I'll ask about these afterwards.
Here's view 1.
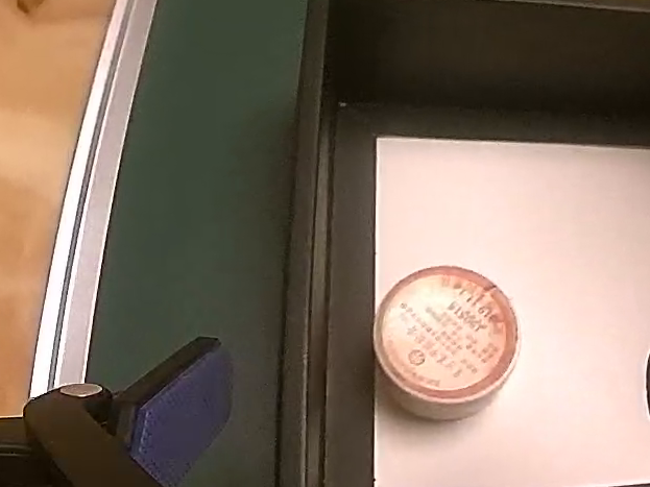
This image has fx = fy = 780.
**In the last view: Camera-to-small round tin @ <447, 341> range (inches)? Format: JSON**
{"answer_in": 8.2}

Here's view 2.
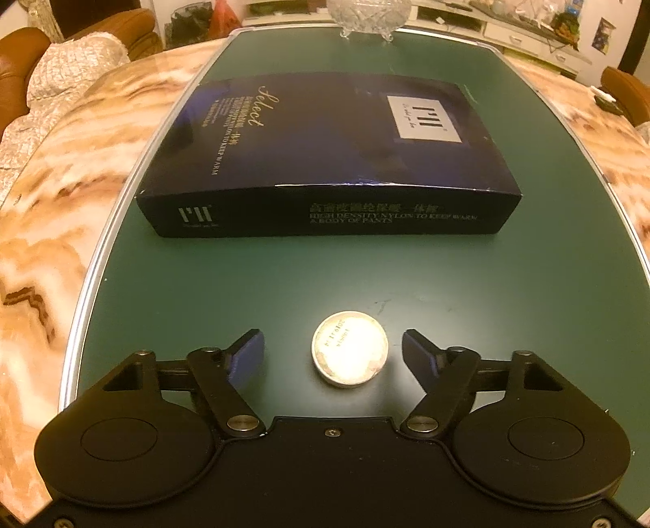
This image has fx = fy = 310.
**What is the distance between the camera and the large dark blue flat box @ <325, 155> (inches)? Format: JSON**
{"answer_in": 7.5}

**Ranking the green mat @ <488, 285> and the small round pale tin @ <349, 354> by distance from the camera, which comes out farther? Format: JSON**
{"answer": "green mat"}

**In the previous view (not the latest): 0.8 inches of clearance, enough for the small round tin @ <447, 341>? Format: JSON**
{"answer": false}

